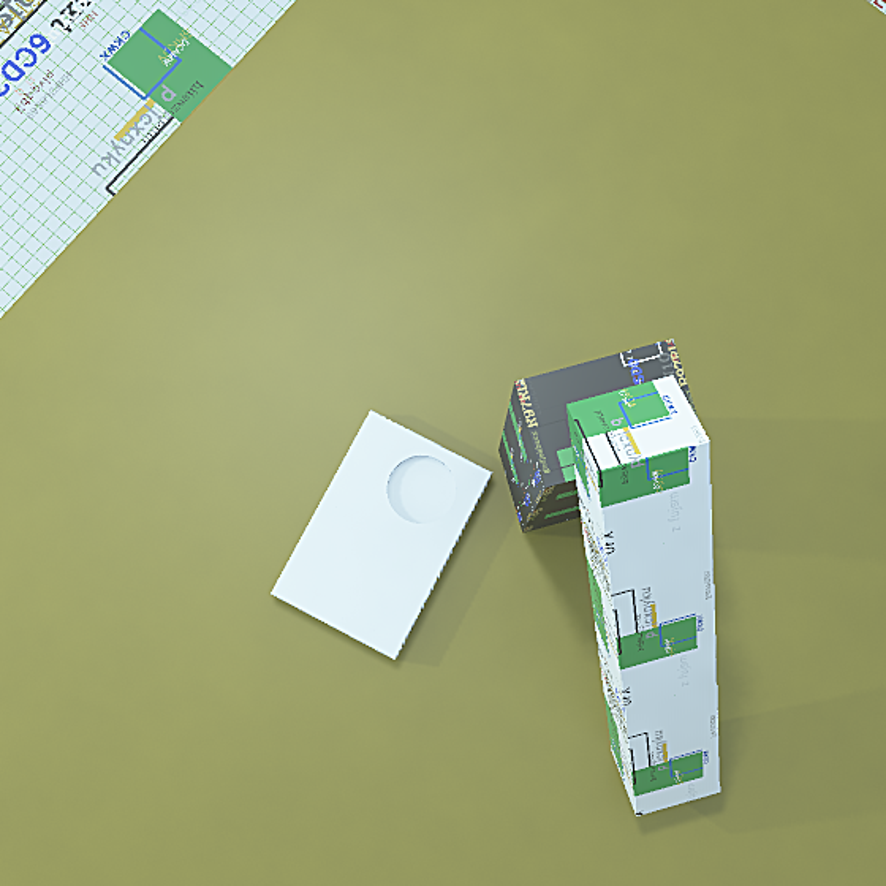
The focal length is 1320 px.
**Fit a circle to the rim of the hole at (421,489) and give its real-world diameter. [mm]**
roughly 36 millimetres

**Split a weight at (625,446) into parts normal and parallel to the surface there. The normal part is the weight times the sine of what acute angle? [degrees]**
roughly 53 degrees

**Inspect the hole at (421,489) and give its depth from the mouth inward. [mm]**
roughly 4 millimetres

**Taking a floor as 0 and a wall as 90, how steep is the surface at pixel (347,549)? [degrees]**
roughly 0 degrees

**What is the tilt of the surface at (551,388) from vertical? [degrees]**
roughly 90 degrees

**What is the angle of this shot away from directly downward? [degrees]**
roughly 11 degrees

